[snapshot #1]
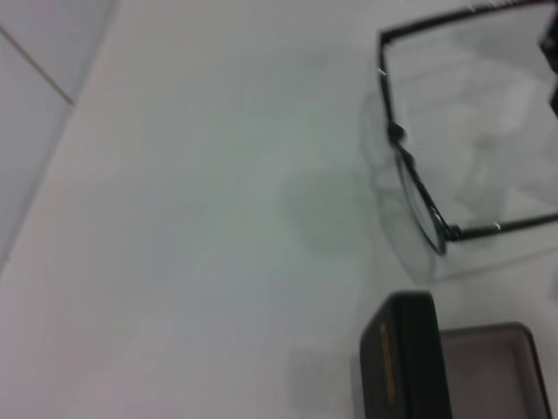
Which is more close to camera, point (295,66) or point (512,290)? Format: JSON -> {"estimate": "point (512,290)"}
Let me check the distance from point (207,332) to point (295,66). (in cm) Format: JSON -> {"estimate_cm": 20.7}
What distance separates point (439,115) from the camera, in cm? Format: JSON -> {"estimate_cm": 34.5}
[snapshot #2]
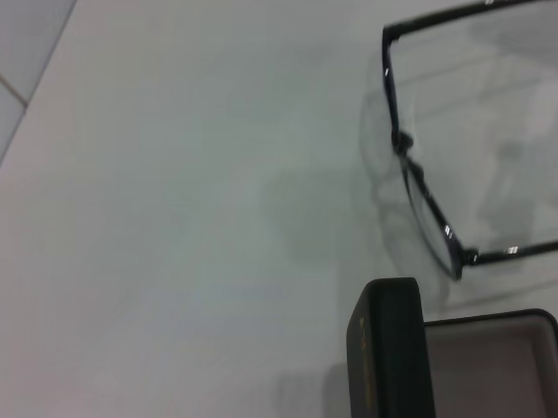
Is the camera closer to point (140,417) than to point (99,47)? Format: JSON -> {"estimate": true}
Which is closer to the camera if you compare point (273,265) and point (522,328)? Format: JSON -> {"estimate": "point (522,328)"}
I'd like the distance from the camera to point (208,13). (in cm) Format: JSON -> {"estimate_cm": 42.8}
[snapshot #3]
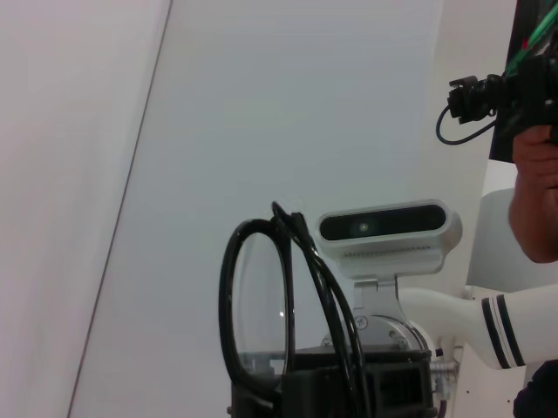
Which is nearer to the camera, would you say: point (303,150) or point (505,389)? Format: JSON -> {"estimate": "point (303,150)"}
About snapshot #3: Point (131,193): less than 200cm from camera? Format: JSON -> {"estimate": true}
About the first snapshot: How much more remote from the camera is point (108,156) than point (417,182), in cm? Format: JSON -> {"estimate_cm": 8.6}
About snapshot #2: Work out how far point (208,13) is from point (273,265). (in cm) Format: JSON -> {"estimate_cm": 20.6}
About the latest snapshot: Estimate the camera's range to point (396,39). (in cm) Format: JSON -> {"estimate_cm": 75.5}
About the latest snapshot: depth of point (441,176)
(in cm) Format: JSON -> {"estimate_cm": 184.7}
